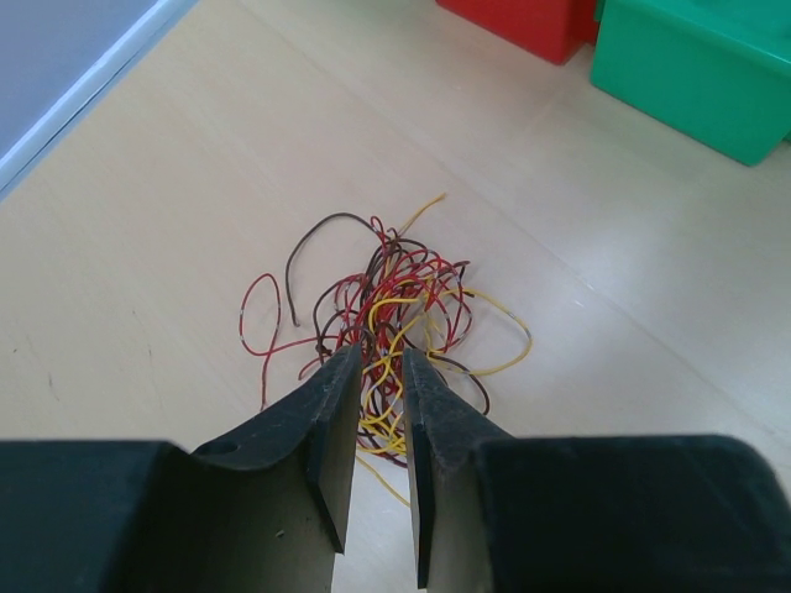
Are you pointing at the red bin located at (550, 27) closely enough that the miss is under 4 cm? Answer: no
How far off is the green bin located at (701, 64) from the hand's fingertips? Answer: About 202 mm straight-line.
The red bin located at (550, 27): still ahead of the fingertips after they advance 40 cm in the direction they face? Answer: no
